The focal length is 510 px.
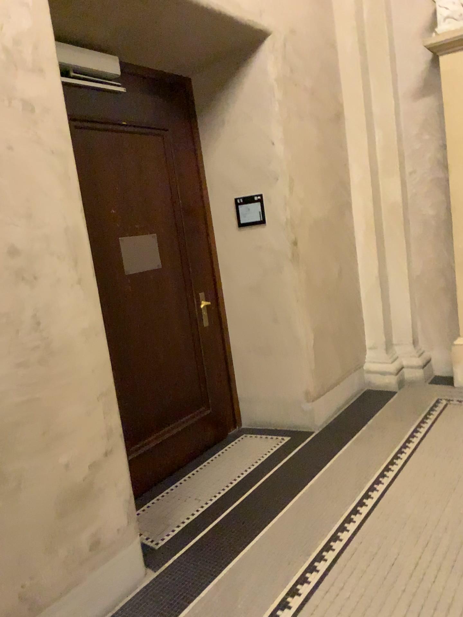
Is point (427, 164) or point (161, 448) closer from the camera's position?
point (161, 448)

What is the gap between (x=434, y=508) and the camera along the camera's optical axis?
252 cm

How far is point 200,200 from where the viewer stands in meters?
3.62

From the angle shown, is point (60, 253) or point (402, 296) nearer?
point (60, 253)

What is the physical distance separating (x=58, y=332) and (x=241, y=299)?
1.89 metres

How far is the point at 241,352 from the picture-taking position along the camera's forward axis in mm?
3783

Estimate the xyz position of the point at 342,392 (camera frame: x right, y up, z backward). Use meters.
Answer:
(0.87, -0.69, -4.08)

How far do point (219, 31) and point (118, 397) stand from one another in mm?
2238

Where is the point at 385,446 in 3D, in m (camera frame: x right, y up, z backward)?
(0.98, -0.89, -3.26)

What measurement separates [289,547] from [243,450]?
1.12 m

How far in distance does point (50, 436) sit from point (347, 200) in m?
3.11

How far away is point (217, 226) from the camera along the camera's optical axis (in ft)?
12.0

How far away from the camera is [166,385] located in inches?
129

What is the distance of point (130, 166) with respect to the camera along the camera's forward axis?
3.06 metres

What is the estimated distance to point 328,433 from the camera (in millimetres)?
3576

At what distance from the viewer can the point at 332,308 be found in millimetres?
3988

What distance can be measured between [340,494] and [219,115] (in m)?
2.52

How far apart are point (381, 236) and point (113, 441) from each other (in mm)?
2994

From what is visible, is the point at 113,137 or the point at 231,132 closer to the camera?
the point at 113,137

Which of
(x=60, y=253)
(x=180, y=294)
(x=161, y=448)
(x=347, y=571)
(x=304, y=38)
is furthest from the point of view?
(x=304, y=38)

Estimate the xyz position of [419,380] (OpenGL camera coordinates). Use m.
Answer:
(1.60, -0.63, -4.38)

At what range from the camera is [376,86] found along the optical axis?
4.14 metres

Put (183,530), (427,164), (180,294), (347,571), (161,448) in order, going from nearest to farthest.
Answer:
1. (347,571)
2. (183,530)
3. (161,448)
4. (180,294)
5. (427,164)
